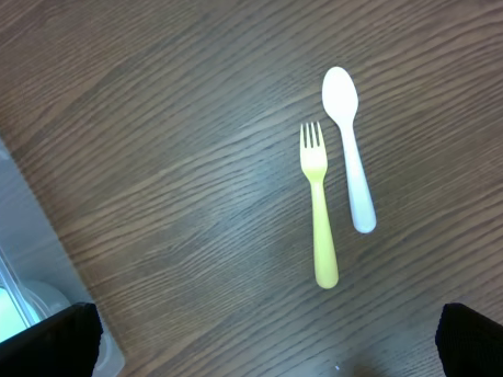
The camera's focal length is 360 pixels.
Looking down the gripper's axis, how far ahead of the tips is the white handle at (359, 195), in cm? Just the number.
23.9
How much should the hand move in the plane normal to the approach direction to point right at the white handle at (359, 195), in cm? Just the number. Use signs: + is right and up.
(9.1, -7.2)
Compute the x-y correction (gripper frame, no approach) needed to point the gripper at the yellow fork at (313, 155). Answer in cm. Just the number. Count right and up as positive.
(4.8, -3.9)
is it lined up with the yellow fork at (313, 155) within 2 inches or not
No
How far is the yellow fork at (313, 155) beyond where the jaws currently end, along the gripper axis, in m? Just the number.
0.259
